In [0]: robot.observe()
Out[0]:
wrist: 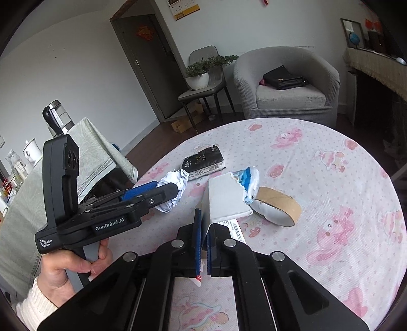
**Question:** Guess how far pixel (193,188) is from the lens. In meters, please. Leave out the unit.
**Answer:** 0.254

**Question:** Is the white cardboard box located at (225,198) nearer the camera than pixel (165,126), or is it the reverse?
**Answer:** white cardboard box located at (225,198)

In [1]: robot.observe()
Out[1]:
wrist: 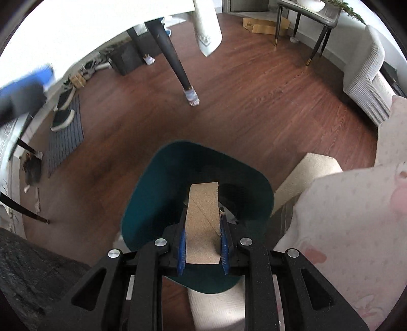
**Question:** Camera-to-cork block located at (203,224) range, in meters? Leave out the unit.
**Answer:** 0.096

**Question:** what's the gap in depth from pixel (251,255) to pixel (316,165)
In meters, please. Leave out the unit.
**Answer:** 0.436

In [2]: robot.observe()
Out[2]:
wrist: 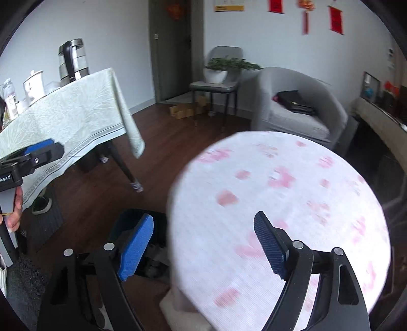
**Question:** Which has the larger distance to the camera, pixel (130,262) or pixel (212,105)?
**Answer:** pixel (212,105)

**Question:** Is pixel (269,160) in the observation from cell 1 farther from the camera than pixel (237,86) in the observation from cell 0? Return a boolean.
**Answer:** false

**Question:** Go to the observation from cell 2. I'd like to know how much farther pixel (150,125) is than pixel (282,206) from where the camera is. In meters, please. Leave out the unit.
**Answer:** 1.389

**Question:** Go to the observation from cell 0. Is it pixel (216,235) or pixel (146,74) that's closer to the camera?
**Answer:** pixel (216,235)

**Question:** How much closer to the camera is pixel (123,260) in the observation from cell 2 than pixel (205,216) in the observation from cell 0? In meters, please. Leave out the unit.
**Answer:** 0.042

